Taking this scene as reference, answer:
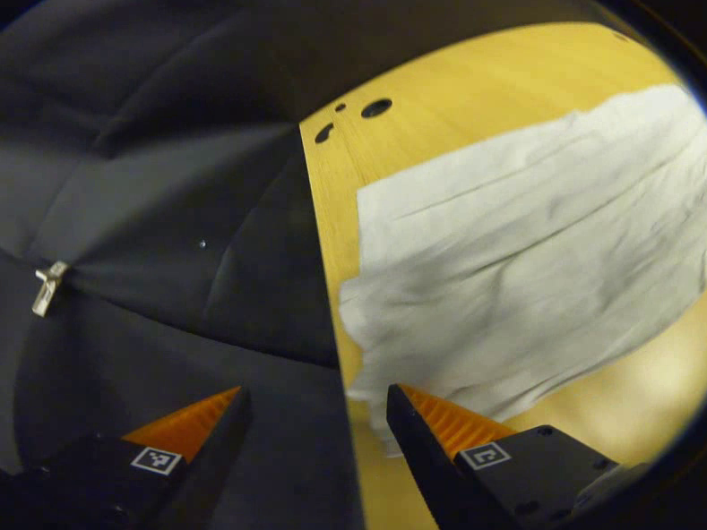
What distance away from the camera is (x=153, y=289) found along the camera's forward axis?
17.14 inches

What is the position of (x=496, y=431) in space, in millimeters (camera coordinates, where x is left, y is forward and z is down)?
(-58, 82, 72)

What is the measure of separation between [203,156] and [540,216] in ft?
1.78

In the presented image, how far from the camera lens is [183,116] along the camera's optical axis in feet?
1.23

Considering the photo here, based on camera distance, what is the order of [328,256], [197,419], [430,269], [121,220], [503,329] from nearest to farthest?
[197,419]
[503,329]
[430,269]
[328,256]
[121,220]

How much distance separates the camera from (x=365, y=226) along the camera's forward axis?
0.902 ft

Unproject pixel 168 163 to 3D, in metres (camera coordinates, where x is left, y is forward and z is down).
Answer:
(0.336, 0.417, -0.217)

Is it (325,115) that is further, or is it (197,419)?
(325,115)

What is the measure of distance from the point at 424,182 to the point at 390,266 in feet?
0.34

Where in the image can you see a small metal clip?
(49, 286)

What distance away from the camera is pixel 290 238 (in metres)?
0.60

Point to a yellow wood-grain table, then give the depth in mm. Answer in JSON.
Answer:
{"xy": [450, 115], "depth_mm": 298}

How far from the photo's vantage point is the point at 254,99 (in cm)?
41.6

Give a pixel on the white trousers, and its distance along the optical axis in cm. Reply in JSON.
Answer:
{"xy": [530, 240], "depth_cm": 17.5}

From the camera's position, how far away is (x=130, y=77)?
9.64 inches

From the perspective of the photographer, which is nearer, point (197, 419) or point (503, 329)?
point (197, 419)

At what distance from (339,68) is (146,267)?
0.55 m

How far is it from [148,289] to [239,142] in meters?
0.37

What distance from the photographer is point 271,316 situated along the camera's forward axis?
0.55 m

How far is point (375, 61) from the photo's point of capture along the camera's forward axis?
15.97 inches
